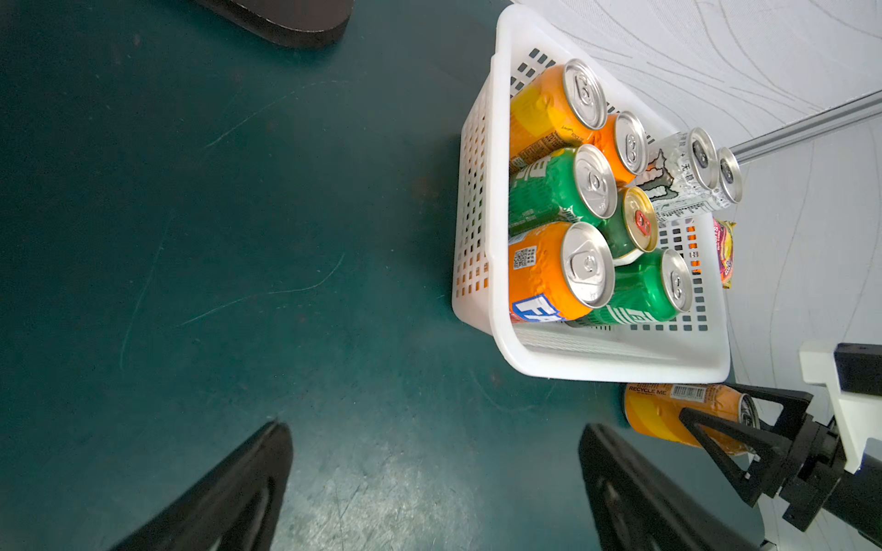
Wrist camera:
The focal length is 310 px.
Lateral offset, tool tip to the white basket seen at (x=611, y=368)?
Right: 12.8 centimetres.

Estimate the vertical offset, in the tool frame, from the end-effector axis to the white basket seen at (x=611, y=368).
Down: 7.6 centimetres.

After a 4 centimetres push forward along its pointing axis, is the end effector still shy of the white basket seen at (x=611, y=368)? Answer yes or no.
Yes.

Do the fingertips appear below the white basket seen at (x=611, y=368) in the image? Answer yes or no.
Yes.

